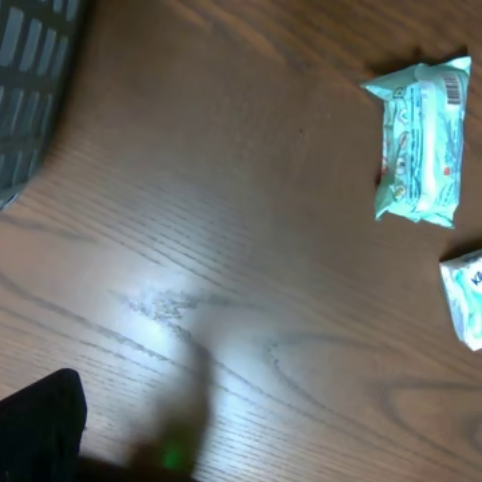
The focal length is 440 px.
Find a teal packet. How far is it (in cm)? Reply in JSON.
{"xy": [423, 91], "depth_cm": 30.0}
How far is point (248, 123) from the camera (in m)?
0.330
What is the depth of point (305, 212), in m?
0.348
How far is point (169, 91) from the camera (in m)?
0.320
